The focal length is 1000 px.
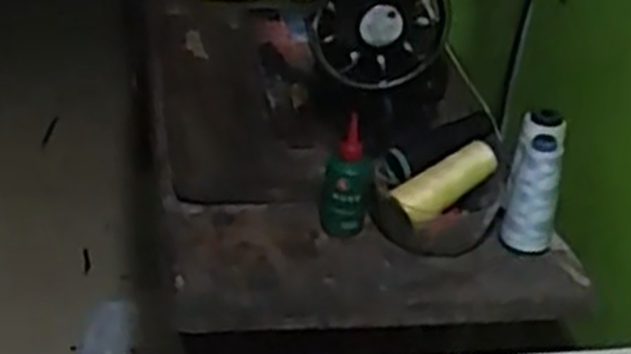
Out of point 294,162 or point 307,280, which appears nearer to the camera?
point 307,280

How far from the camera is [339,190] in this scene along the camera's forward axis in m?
0.901

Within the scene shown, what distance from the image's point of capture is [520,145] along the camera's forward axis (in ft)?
2.971

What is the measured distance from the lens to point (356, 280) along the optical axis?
88.4 cm

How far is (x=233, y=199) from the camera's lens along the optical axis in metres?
0.969

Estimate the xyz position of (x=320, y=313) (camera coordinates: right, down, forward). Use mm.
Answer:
(4, 116, 855)

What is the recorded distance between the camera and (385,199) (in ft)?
3.007

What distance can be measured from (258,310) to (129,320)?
79.2 cm

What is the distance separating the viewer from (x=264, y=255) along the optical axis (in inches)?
35.94

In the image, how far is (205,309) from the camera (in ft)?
2.804

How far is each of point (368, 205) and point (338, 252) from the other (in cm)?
5.2

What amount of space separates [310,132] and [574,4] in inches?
11.73

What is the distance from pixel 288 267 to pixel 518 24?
361 millimetres

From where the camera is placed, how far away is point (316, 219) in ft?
3.077

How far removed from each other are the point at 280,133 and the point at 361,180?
8.40 inches

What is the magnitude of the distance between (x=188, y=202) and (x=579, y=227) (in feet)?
1.193

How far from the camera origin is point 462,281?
2.903 ft

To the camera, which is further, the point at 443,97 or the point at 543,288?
the point at 443,97

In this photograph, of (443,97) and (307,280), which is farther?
(443,97)

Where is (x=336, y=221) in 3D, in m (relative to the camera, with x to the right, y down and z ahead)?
(0.020, 0.042, 0.928)

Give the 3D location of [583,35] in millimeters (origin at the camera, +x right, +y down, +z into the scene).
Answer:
(260, -138, 982)
